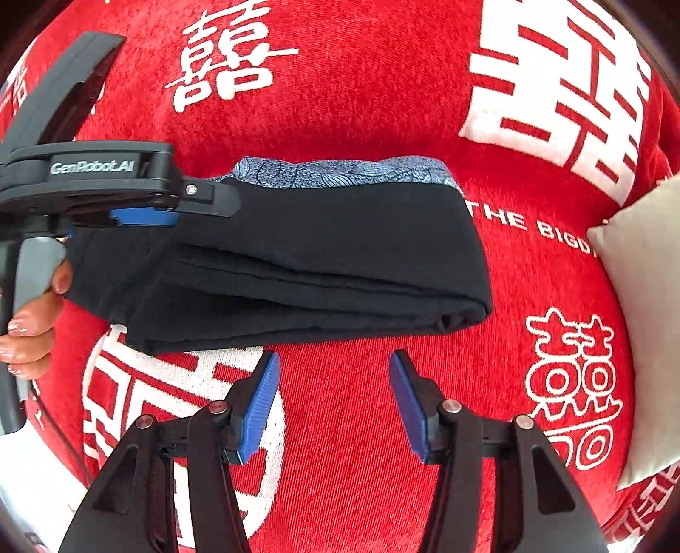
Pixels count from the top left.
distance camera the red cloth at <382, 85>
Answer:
192 millimetres
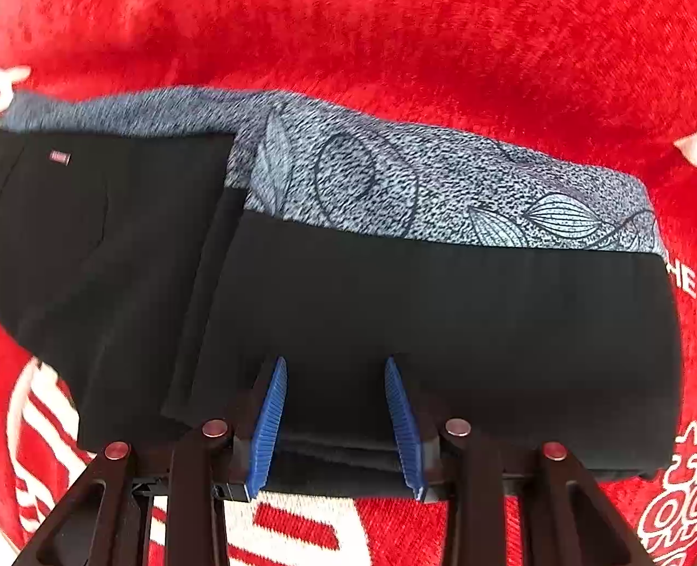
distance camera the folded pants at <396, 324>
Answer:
123 millimetres
